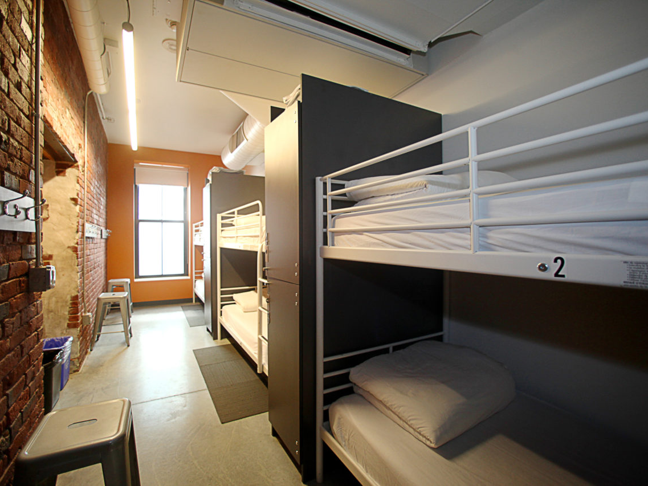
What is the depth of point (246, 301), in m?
3.482
